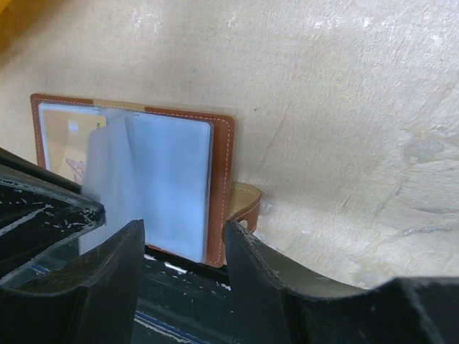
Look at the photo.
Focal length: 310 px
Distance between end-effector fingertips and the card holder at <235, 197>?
5.6 cm

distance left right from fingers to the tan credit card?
left 8.2 cm

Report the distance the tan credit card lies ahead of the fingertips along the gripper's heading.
9.5 cm

